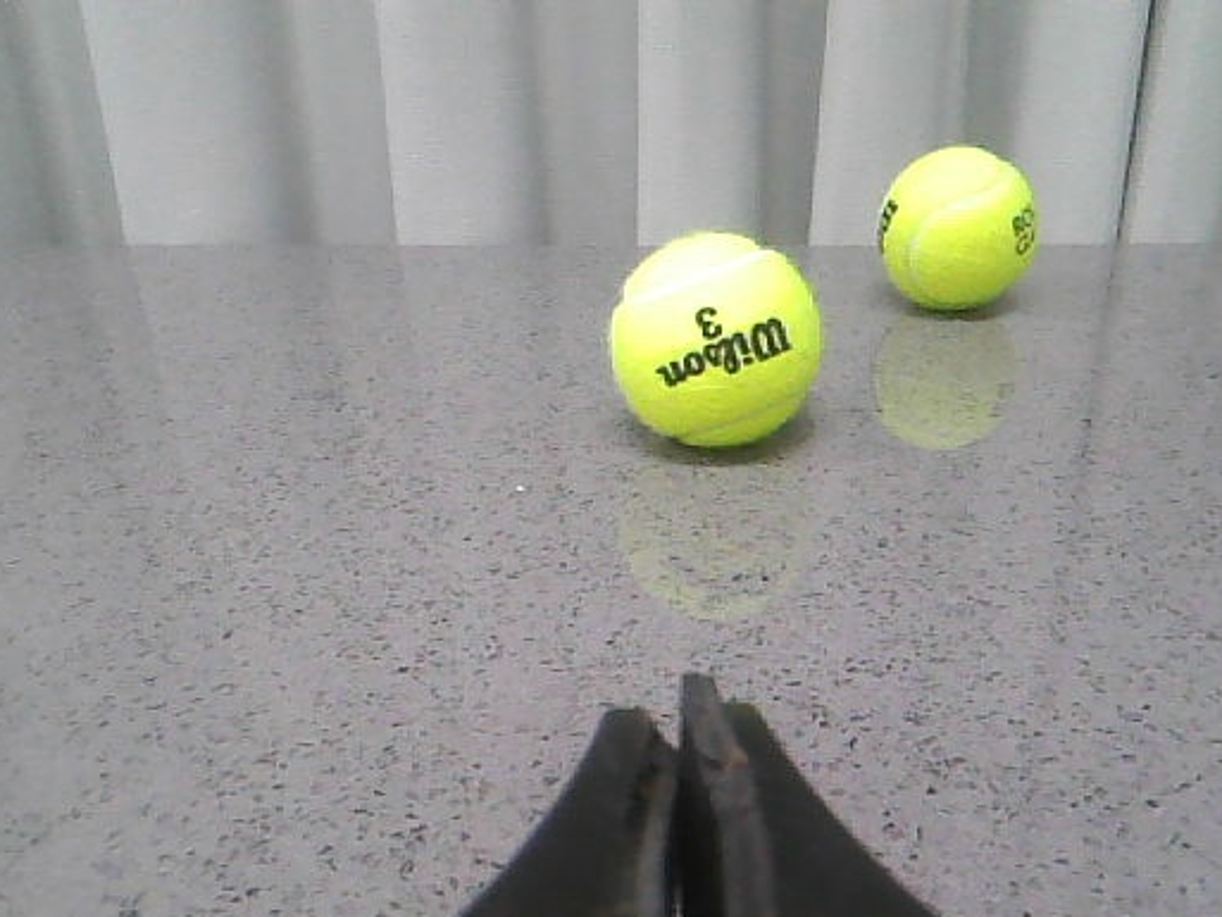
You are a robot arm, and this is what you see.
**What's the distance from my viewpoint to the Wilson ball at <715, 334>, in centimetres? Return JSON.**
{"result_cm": 36}

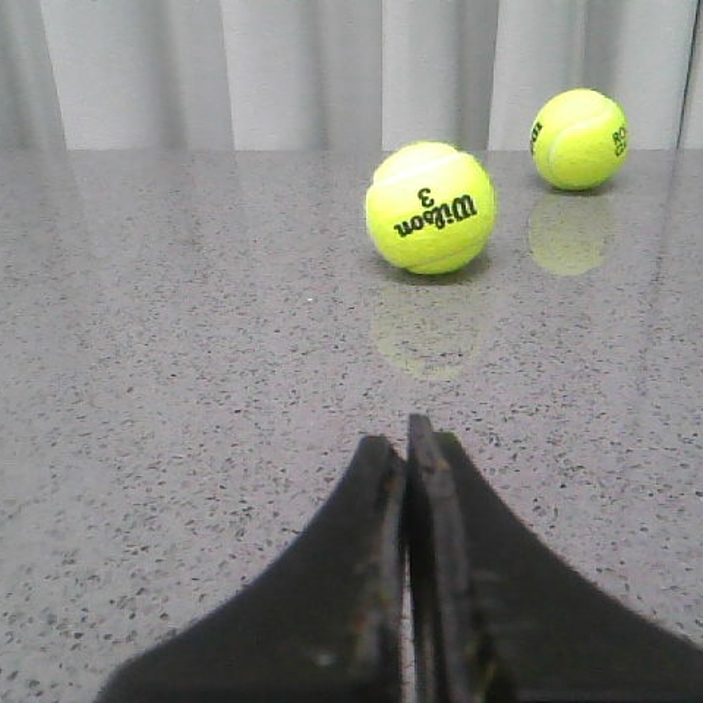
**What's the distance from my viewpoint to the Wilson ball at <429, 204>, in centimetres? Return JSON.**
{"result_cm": 36}

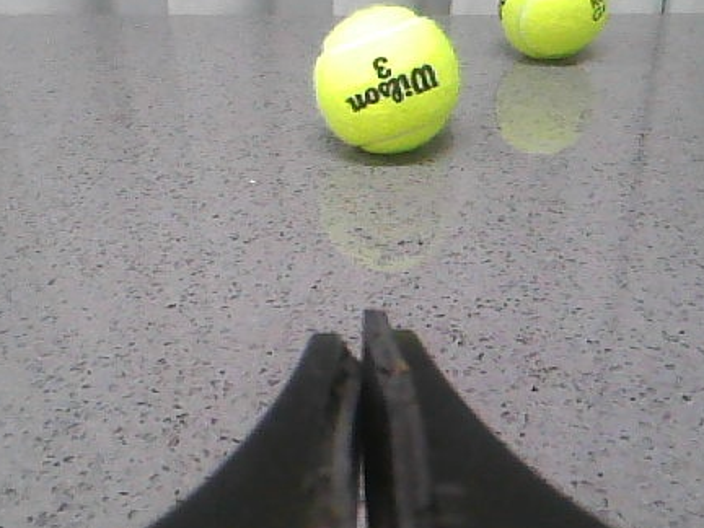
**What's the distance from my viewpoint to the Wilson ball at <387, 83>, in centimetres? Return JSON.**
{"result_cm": 36}

